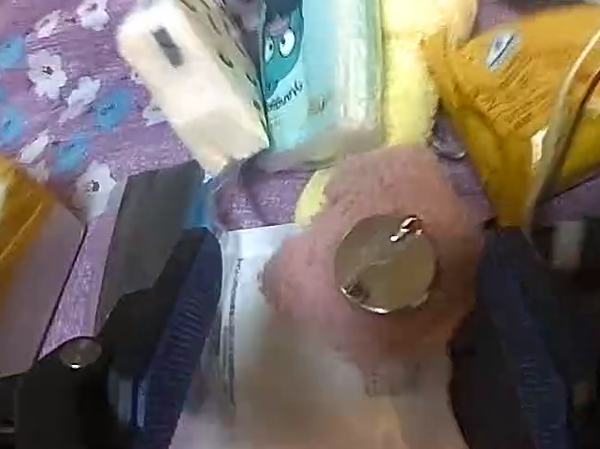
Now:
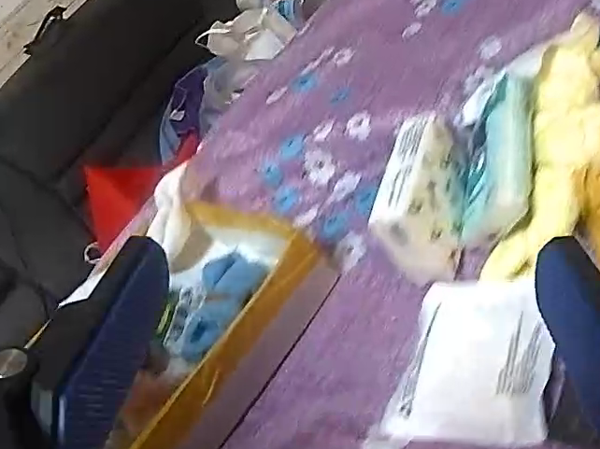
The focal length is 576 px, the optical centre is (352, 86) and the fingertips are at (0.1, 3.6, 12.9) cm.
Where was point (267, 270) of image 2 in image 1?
out of view
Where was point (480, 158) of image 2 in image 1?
[287, 34]
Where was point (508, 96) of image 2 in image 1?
out of view
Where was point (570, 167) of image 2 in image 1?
[416, 36]
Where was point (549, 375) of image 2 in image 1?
[450, 361]
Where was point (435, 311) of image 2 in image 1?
[237, 269]
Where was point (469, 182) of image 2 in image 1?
[267, 71]
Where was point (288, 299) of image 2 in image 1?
[19, 272]
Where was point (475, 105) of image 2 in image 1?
out of view
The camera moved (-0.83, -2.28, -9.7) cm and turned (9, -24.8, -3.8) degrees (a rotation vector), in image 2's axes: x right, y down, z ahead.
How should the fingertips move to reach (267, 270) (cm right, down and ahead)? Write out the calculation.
Match in image 1: out of view, so can't triangulate
Depth ≈ 31.5 cm
Right of the camera ≈ -4.8 cm
Down from the camera ≈ 10.5 cm
Offset = (right, down, depth) - fingertips = (-4.8, 10.5, 31.5) - (0.1, 3.6, 12.9) = (-4.9, 6.9, 18.6) cm
Would the fingertips close on that exact spot? no
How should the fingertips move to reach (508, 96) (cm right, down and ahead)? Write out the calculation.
Match in image 1: out of view, so can't triangulate
Depth ≈ 27.2 cm
Right of the camera ≈ 7.6 cm
Down from the camera ≈ 0.5 cm
Offset = (right, down, depth) - fingertips = (7.6, 0.5, 27.2) - (0.1, 3.6, 12.9) = (7.5, -3.1, 14.3) cm
Would the fingertips close on that exact spot? no
